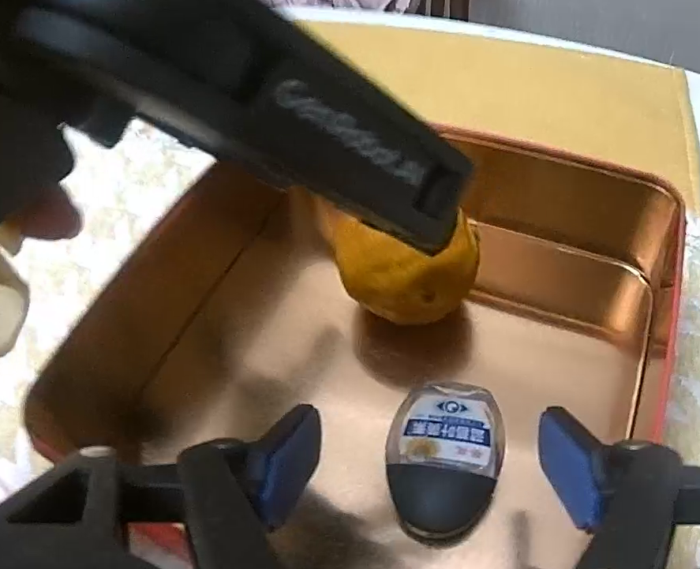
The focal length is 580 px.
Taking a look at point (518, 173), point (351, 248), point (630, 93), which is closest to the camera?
point (351, 248)

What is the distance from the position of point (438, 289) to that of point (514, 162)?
65 mm

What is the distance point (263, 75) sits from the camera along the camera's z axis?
7.7 centimetres

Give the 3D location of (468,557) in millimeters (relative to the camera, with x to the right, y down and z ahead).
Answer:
(37, 92, 179)

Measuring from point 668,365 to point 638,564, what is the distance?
111 millimetres

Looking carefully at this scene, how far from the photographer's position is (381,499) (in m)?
0.197

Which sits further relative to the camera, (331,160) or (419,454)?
(419,454)

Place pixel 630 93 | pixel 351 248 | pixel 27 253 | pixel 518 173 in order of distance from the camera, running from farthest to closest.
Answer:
pixel 630 93 > pixel 27 253 > pixel 518 173 > pixel 351 248

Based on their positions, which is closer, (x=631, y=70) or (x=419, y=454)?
(x=419, y=454)

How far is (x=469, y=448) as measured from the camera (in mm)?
183

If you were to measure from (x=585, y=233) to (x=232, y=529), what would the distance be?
0.690ft

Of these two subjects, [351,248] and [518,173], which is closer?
[351,248]

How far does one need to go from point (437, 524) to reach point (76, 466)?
0.126 m

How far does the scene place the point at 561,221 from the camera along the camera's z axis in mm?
239

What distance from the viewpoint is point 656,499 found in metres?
0.071

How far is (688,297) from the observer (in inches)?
9.34

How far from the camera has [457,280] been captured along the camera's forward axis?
20.7 cm

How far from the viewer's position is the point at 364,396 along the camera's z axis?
226mm

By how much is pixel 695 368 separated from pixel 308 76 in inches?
8.36

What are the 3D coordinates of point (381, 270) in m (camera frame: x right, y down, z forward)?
(0.011, -0.005, 0.203)

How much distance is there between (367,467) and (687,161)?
0.253 meters

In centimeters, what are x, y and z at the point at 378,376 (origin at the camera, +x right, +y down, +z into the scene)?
(1.1, 3.6, 23.1)

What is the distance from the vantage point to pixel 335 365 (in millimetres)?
237
